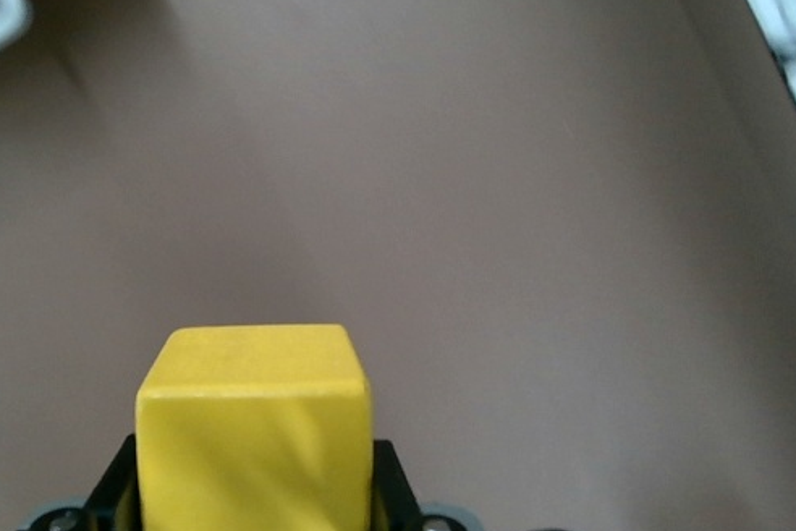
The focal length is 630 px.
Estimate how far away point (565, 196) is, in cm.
50.9
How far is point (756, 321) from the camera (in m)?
0.52
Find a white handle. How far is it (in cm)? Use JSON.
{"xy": [8, 15], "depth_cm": 35.2}
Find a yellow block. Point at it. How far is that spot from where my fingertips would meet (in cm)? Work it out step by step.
Where the fingertips would meet: pixel (265, 471), depth ≈ 16.4 cm
Yellow block: pixel (254, 415), depth ≈ 13.2 cm
Forward = object depth - fingertip depth = 13.2 - 16.4 = -3.2 cm
Right of the fingertips ≈ 0.0 cm
Down from the fingertips ≈ -2.4 cm
Distance = √(forward² + right² + down²) = √((-3.2)² + 0.0² + (-2.4)²) = 4.0 cm
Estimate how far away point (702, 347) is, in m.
0.53
